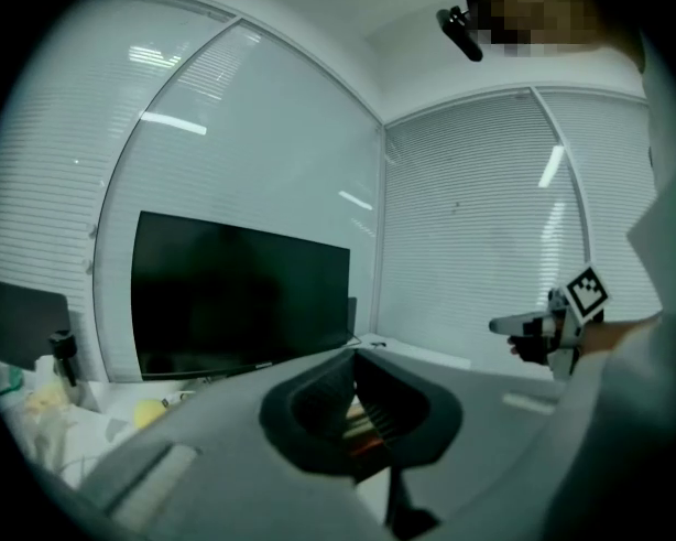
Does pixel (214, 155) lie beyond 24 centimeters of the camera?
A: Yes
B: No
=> A
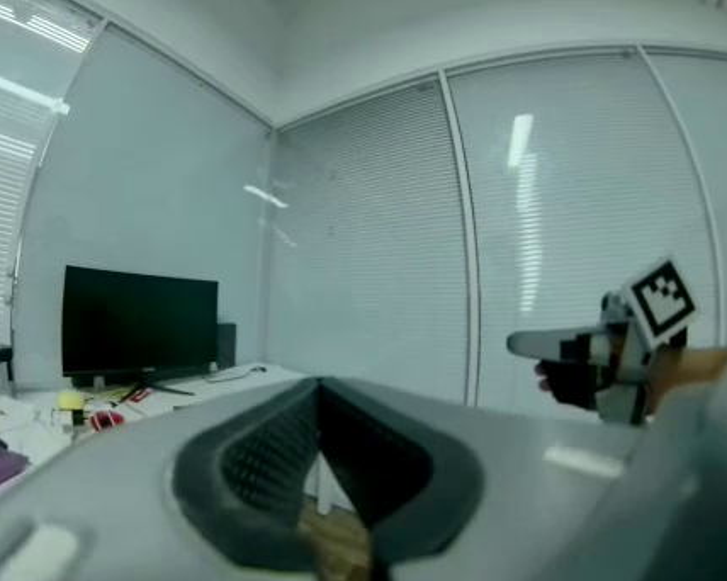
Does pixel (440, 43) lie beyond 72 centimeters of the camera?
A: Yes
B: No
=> A
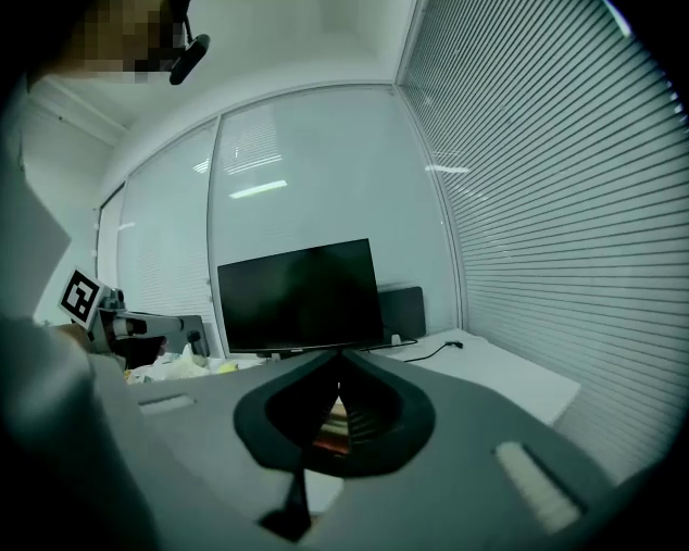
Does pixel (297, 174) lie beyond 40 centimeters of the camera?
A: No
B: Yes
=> B
